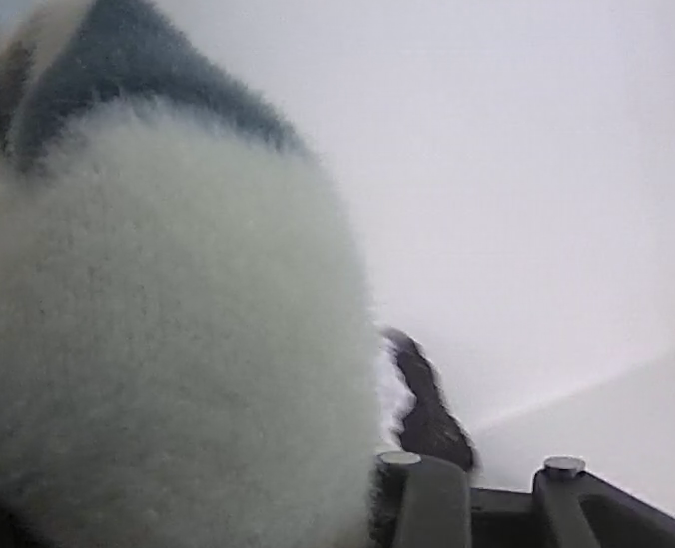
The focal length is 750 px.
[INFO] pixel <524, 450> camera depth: 1.8 metres
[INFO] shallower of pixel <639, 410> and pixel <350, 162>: Pixel <350, 162>
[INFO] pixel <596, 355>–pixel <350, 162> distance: 0.8 metres
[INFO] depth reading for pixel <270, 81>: 1.4 metres
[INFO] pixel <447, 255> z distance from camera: 1.6 metres
